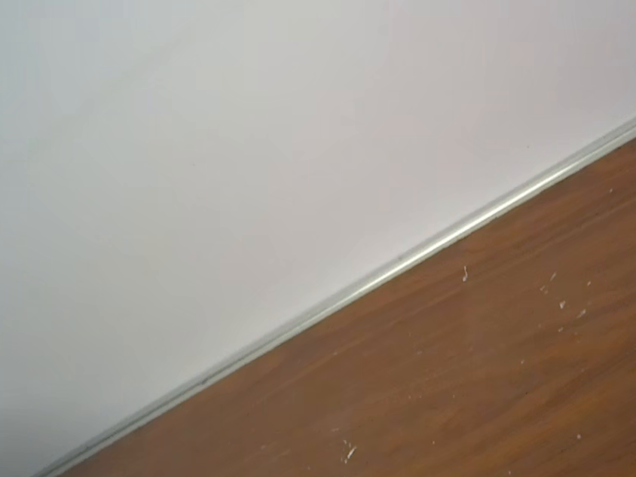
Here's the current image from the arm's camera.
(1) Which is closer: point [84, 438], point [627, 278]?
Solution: point [627, 278]
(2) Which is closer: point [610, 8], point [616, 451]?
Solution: point [616, 451]
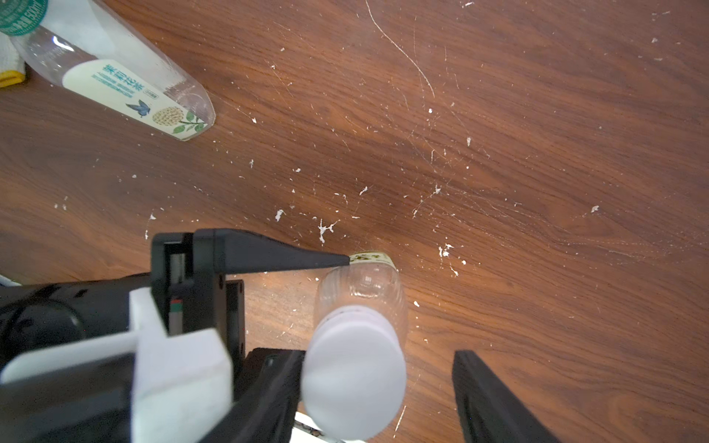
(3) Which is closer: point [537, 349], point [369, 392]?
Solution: point [369, 392]
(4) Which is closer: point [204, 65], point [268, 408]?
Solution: point [268, 408]
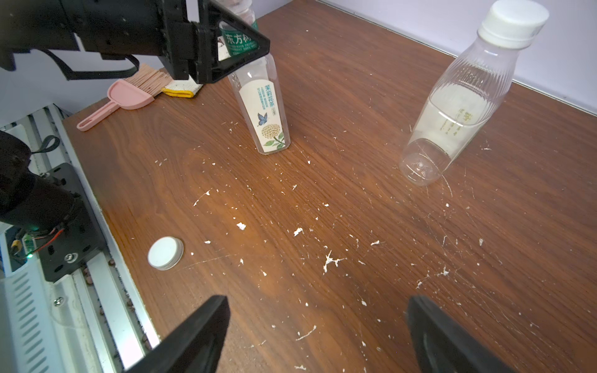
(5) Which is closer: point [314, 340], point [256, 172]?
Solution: point [314, 340]
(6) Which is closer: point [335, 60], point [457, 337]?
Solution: point [457, 337]
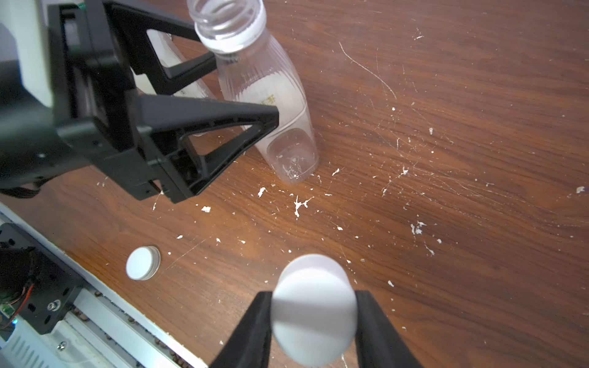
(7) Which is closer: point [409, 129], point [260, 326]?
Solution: point [260, 326]
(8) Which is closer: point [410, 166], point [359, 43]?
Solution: point [410, 166]
